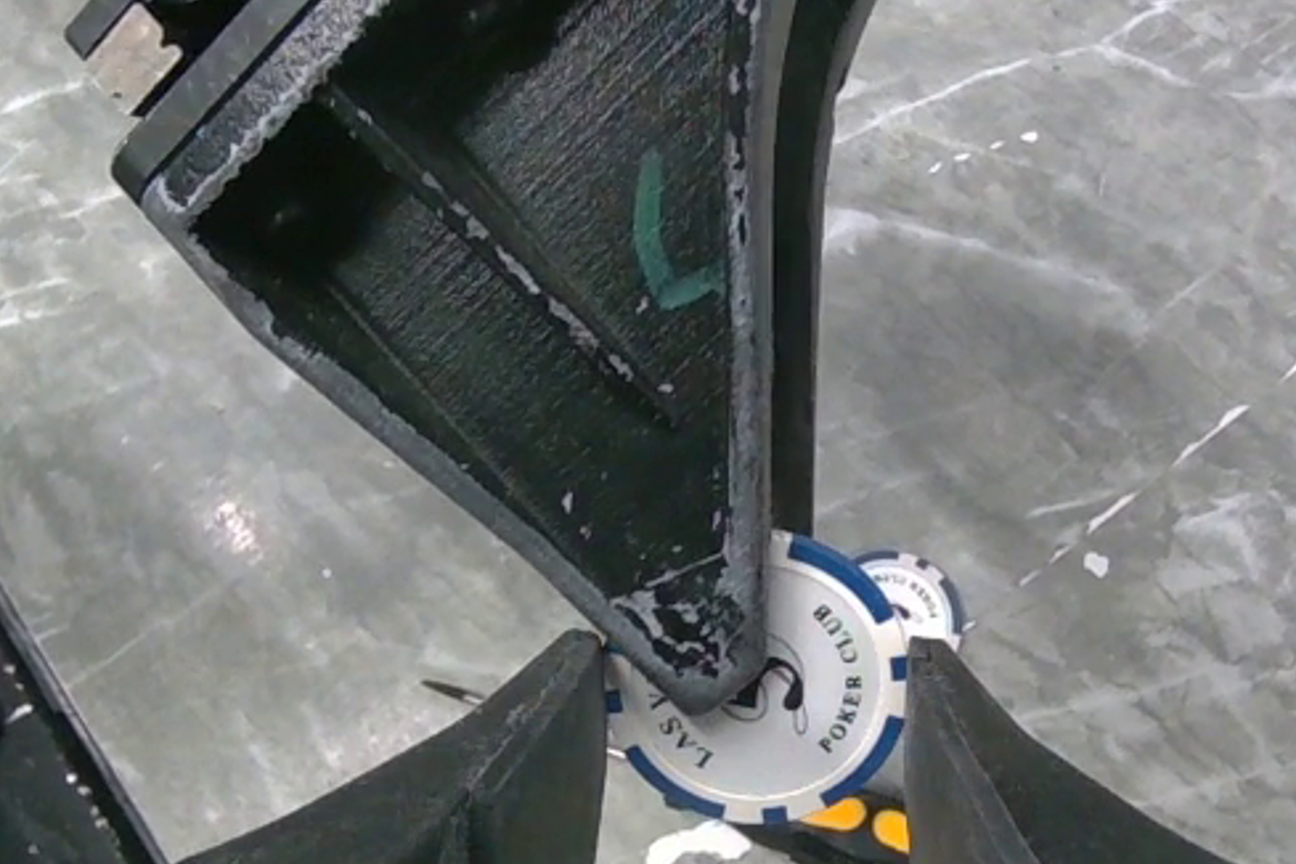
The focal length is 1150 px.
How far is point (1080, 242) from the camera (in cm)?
33.3
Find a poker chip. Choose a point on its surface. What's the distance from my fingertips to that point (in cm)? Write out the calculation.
Where the fingertips would meet: at (755, 664), depth ≈ 14.9 cm
Poker chip: at (759, 761), depth ≈ 15.1 cm
Forward = object depth - fingertip depth = 15.1 - 14.9 = 0.2 cm
Right of the fingertips ≈ 0.0 cm
Down from the fingertips ≈ 1.3 cm
Total distance = √(forward² + right² + down²) = √(0.2² + 0.0² + 1.3²) = 1.3 cm
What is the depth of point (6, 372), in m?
0.35
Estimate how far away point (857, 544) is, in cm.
32.2
